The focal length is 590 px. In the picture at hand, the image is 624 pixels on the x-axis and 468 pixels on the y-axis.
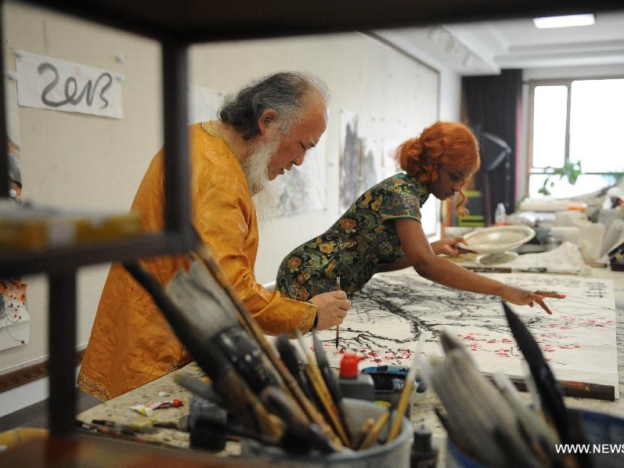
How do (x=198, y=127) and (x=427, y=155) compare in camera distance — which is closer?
(x=198, y=127)

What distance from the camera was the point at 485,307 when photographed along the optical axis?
208cm

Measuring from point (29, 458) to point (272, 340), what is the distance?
0.78 m

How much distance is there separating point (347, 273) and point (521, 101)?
30.0 feet

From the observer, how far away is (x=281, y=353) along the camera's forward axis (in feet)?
2.47

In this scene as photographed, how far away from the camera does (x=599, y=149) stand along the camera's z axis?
1031 cm

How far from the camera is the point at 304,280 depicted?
87.9 inches

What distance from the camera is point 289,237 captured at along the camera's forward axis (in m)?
5.17

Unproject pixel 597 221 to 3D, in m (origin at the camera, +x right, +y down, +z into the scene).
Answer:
(1.74, -0.07, 3.55)

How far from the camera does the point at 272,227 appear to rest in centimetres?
483

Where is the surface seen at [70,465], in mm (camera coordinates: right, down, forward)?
(-296, 283, 725)

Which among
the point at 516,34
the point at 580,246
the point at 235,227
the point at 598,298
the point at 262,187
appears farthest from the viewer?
the point at 516,34

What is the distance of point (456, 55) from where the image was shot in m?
8.62

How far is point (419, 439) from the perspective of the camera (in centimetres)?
81

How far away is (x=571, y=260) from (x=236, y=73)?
2715mm

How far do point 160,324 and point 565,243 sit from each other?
87.0 inches

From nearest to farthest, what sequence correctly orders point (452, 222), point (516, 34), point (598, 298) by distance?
1. point (598, 298)
2. point (516, 34)
3. point (452, 222)

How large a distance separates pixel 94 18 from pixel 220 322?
1.18 ft

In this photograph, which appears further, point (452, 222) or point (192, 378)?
point (452, 222)

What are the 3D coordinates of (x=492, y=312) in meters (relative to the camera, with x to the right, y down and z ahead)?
(0.62, 0.27, 2.00)

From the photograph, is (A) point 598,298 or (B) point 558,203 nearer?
(A) point 598,298

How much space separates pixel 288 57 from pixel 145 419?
4356 millimetres

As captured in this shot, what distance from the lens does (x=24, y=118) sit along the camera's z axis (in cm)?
269
